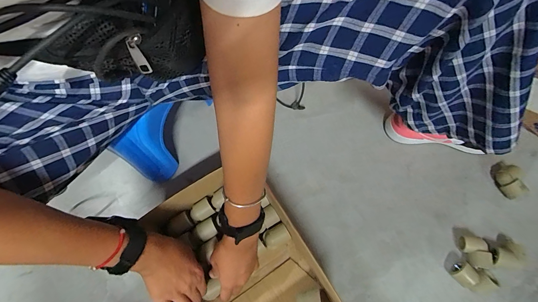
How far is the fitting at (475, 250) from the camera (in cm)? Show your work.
Endpoints: (464, 235), (488, 268)
Actual size ~ 7.7 cm
Size in the image = sqrt((488 - 464)**2 + (268 - 235)**2) = 41 px
Focal length ~ 280 px
Distance from the camera = focal length * actual size / size in the image = 280 * 7.7 / 41 = 52.6 cm
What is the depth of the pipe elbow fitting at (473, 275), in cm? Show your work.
Endpoints: (449, 268), (498, 288)
Actual size ~ 9.4 cm
Size in the image = sqrt((498 - 449)**2 + (288 - 268)**2) = 53 px
Distance from the camera = focal length * actual size / size in the image = 280 * 9.4 / 53 = 49.7 cm
